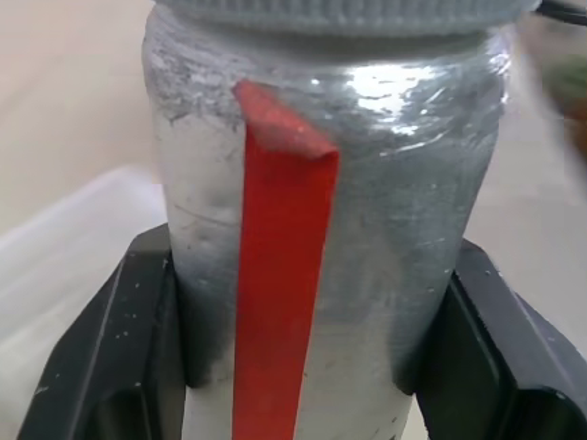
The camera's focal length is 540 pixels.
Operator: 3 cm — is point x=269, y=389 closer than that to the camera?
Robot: no
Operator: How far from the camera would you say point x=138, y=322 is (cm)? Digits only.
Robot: 6.5
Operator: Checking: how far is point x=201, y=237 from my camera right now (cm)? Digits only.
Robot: 6.5
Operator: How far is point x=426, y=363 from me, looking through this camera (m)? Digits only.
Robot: 0.083
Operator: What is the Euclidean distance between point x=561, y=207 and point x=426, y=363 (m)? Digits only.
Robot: 0.210
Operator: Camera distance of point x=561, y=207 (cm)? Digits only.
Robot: 26.2
